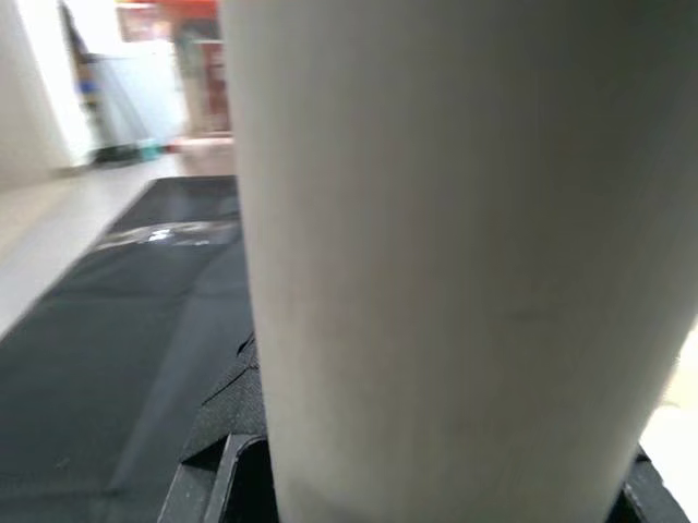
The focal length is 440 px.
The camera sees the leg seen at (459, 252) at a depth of 0.042 metres.
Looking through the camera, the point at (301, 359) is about 0.054 metres away.
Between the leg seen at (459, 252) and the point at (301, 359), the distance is 0.024 metres.
